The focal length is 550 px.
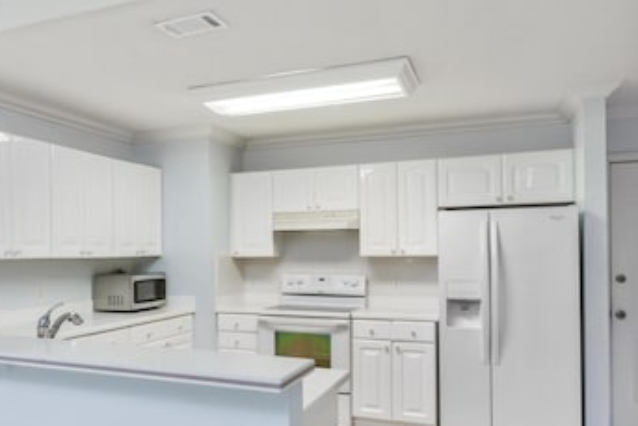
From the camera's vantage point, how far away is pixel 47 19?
231 cm

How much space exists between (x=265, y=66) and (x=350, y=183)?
1.83 metres

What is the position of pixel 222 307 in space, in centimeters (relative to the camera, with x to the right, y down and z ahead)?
(-85, 83, 465)

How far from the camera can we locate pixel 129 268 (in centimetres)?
469

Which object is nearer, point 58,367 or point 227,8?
point 58,367

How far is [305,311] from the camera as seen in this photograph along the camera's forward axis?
178 inches

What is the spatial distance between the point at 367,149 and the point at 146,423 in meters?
3.71

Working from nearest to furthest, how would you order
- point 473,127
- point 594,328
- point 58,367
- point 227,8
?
point 58,367 → point 227,8 → point 594,328 → point 473,127

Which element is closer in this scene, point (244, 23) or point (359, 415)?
point (244, 23)

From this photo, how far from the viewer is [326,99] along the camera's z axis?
3525 millimetres

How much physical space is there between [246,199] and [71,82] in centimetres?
201

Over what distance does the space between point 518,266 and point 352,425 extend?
5.50ft

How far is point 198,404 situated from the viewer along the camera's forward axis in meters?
1.55

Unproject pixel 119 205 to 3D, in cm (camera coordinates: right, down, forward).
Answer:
(-157, -6, 413)

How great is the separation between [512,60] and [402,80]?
585 millimetres

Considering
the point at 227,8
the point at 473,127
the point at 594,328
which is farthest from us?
the point at 473,127

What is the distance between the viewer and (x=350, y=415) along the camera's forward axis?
13.9 ft

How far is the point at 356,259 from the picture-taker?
493 centimetres

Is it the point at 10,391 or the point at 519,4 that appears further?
the point at 519,4

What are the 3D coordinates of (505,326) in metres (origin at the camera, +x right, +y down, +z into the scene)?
(1.21, 0.77, 3.92)

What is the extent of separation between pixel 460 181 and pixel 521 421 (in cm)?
175

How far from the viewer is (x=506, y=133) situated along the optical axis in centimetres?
472

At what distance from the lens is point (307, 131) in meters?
4.91
